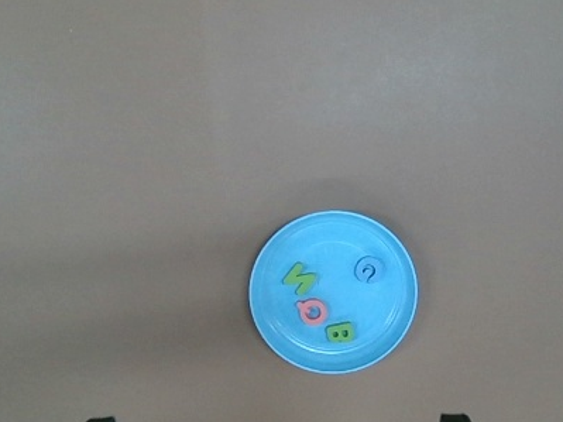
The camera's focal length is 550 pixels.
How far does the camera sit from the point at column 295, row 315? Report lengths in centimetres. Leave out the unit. 66.4
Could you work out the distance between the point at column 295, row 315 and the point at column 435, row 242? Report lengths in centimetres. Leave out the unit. 19.2
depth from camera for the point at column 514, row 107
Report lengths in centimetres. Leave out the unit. 62.9
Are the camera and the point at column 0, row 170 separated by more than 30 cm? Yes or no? Yes.
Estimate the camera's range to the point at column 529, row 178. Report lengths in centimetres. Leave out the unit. 63.8
